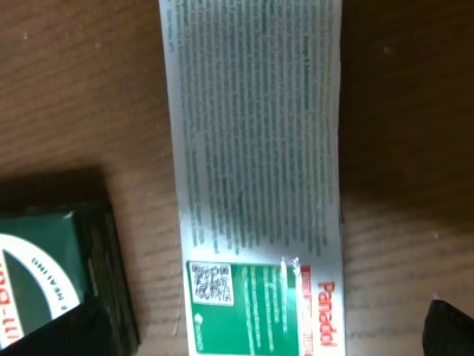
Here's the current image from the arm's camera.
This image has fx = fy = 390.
the dark green ointment box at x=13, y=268 L/R of the fingertips = left
tool tip to the dark green ointment box along axis (metres) = 0.031
